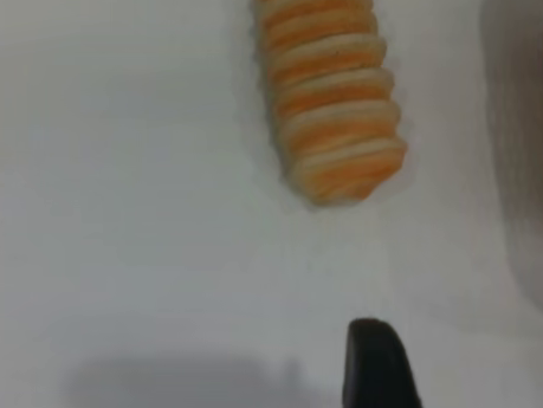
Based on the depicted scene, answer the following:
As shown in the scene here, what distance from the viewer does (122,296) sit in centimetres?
36.0

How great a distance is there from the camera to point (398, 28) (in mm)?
414

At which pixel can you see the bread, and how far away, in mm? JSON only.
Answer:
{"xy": [330, 66], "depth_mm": 361}

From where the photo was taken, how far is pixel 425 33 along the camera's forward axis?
0.414 metres

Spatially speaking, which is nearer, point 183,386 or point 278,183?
point 183,386

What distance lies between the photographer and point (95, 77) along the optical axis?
15.32 inches

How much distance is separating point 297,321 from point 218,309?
0.040 m

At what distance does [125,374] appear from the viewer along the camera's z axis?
0.350m

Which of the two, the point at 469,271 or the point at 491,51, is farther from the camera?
the point at 491,51

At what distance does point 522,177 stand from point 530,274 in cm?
5.3

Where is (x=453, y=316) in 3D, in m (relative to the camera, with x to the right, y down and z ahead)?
(0.092, 0.057, 0.373)

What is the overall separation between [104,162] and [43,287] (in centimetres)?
7.2

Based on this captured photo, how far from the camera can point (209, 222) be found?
1.227ft

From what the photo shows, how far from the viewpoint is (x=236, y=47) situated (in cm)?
40.2

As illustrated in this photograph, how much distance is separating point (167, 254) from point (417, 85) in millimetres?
166

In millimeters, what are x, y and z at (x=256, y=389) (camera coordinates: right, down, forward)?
(-8, 91, 354)

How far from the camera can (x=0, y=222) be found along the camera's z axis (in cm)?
36.3

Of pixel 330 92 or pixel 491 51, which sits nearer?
pixel 330 92
